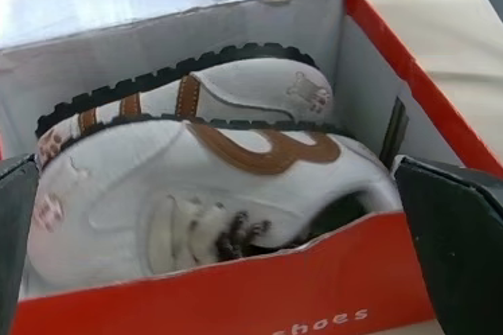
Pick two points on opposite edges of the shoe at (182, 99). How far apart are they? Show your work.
True span ≈ 12.0 cm
Edges: (39, 122), (326, 78)
Span in pixels = √((326 − 39)² + (122 − 78)²) = 290 px
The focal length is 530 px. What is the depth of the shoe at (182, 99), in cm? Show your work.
Depth = focal length × true span / span in pixels = 530 × 12.0 / 290 = 21.9 cm
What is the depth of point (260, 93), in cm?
21.5
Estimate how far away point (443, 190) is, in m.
0.086
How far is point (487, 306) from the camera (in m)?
0.073
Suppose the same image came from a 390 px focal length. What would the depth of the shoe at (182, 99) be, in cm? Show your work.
Depth = focal length × true span / span in pixels = 390 × 12.0 / 290 = 16.1 cm
